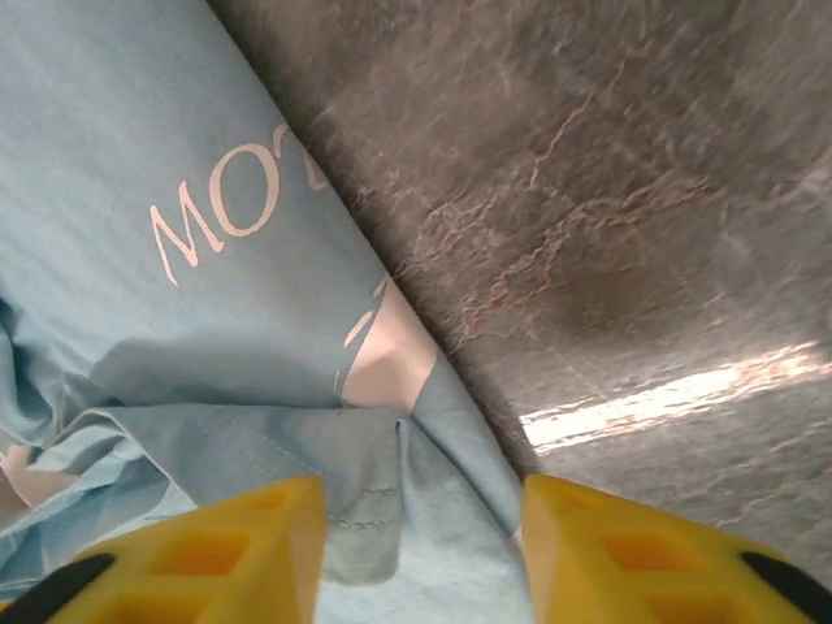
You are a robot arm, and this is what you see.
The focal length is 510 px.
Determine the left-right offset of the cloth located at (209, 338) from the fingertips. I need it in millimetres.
Left: 50 millimetres
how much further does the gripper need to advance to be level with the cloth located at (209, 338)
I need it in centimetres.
About 3.6 centimetres
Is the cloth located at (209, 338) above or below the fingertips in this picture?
Above
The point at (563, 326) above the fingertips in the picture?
Yes
